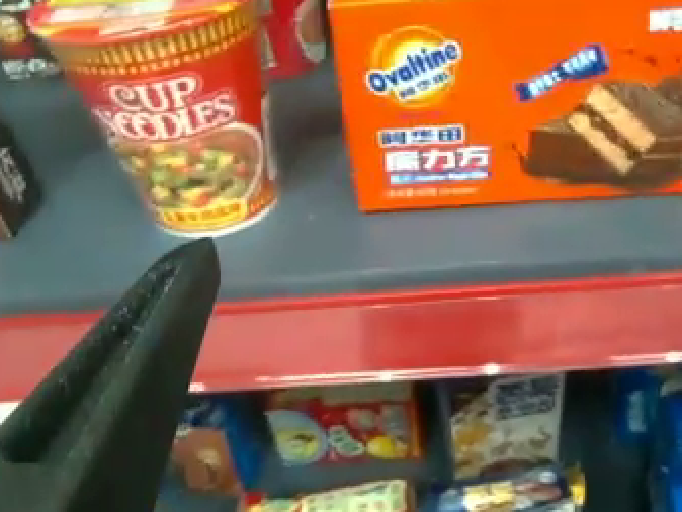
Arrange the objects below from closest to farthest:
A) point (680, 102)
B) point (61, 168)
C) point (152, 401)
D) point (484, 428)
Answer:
point (152, 401), point (680, 102), point (61, 168), point (484, 428)

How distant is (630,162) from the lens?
0.967 ft

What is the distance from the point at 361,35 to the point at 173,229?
13.3 centimetres

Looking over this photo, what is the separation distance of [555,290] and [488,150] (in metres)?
0.07

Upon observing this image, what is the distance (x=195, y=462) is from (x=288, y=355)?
40.7 centimetres

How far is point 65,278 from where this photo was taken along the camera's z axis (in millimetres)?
326

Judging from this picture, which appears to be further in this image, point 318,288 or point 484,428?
point 484,428

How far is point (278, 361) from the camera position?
0.30 m

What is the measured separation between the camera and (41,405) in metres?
0.09

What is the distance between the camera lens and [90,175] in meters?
0.39

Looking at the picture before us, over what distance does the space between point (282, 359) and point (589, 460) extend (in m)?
0.45

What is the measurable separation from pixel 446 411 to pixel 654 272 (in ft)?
1.12

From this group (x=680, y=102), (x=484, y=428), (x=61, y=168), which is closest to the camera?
(x=680, y=102)

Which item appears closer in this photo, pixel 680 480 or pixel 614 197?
pixel 614 197

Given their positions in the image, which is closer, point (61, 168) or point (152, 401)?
point (152, 401)

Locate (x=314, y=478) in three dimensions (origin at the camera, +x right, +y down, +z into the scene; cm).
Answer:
(-2.6, 22.7, 67.3)

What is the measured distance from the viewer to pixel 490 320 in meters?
0.28

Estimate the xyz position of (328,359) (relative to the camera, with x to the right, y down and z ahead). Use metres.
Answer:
(-0.005, 0.046, 0.297)

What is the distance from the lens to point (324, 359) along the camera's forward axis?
11.70 inches

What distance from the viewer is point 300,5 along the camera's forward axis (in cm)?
43.4

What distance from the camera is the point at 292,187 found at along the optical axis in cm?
35.0

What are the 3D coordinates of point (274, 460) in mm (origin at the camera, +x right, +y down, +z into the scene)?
(-69, 213, 693)

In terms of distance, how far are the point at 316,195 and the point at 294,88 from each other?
0.13 m
